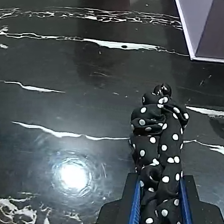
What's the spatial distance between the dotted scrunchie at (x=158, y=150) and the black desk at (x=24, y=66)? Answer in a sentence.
From the dotted scrunchie at (x=158, y=150) to the black desk at (x=24, y=66) it is 121 mm.
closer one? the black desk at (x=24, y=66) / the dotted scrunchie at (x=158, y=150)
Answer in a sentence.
The black desk at (x=24, y=66) and the dotted scrunchie at (x=158, y=150) differ in depth, and the closer of them is the dotted scrunchie.
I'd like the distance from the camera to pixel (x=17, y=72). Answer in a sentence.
The depth at pixel (x=17, y=72) is 179 mm.
